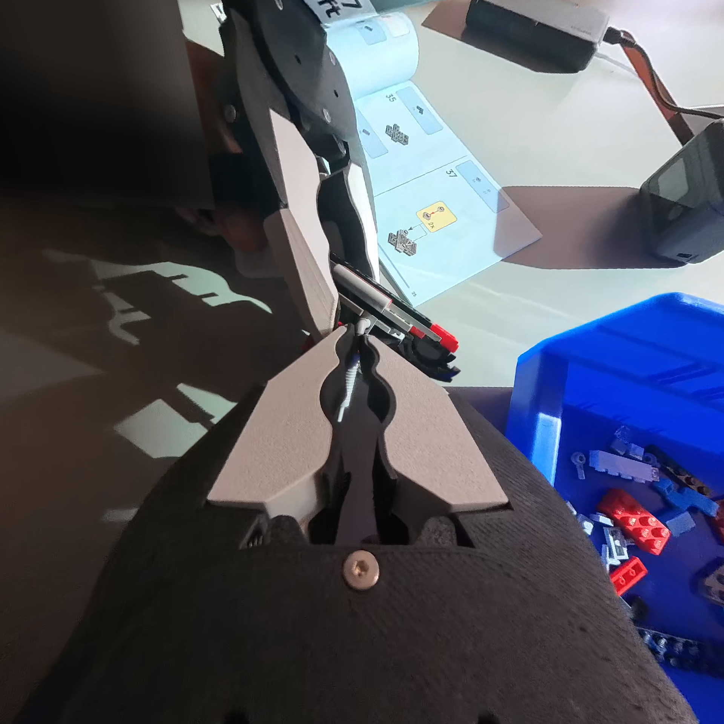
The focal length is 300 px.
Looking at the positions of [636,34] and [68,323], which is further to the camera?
[636,34]

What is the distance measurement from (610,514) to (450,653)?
19.1 cm

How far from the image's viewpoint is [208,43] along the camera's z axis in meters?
0.284

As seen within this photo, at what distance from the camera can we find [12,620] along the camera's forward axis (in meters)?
0.154

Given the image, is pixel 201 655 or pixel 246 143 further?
pixel 246 143

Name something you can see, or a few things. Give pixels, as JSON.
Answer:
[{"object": "thin grey pin", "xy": [348, 385]}]

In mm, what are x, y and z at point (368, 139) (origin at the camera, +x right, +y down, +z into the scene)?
(5, -190, 259)

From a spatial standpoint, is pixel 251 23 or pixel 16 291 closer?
pixel 251 23

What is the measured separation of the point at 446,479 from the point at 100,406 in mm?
215

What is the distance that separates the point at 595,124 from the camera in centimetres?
28.2

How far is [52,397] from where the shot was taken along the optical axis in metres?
0.187

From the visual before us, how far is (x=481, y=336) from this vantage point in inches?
8.47

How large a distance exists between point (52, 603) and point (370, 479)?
0.176m

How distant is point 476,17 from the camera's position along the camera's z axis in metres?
0.301

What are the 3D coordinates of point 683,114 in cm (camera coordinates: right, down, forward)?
(31.2, -24.0, 29.5)

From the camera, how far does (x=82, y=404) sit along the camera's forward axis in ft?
0.613

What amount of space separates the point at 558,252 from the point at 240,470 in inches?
10.75

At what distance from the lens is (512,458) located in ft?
0.248
